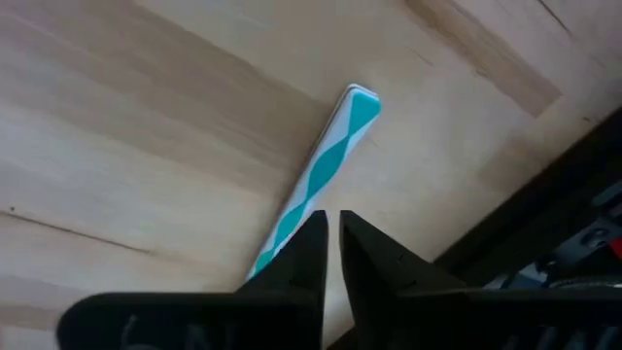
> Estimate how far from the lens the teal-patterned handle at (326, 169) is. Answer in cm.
11.5 cm.
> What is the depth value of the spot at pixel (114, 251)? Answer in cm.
14.2 cm.
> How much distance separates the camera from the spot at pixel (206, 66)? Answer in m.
0.095 m.
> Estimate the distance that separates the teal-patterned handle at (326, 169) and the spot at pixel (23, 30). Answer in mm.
97 mm.
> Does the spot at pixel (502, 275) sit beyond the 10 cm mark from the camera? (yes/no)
Yes.
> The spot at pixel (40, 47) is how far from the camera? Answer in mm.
88 mm.
